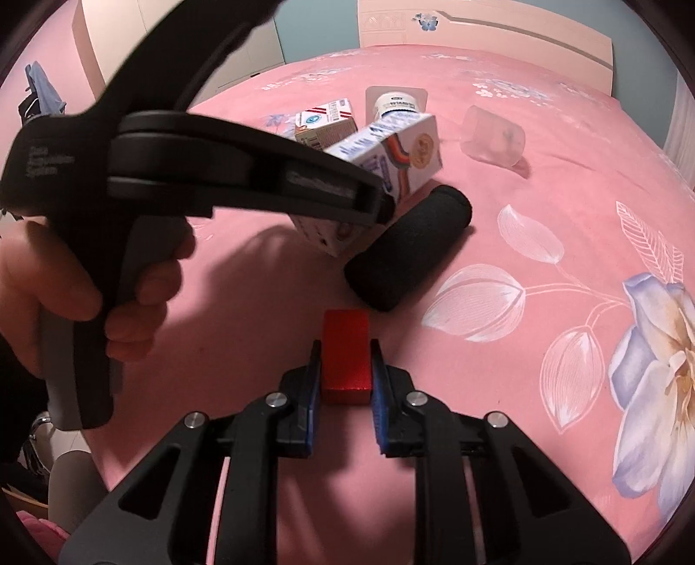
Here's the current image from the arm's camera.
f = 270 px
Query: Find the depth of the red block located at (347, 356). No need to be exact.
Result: About 4 in.
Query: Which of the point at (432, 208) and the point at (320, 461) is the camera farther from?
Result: The point at (432, 208).
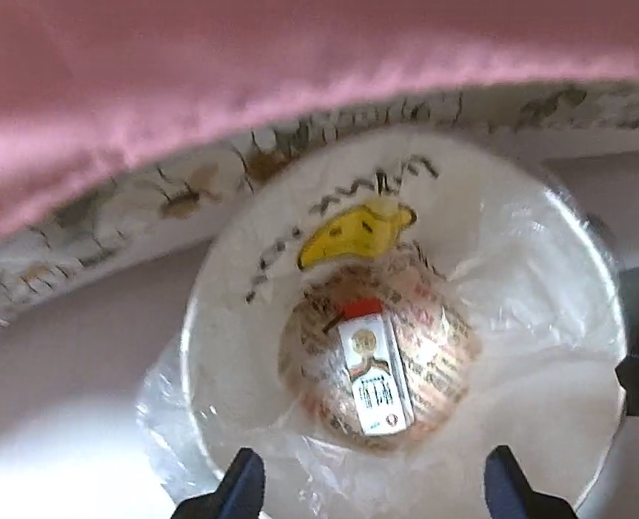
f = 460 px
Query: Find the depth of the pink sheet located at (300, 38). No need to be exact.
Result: About 4 in.
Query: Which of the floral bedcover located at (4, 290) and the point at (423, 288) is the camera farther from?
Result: The point at (423, 288).
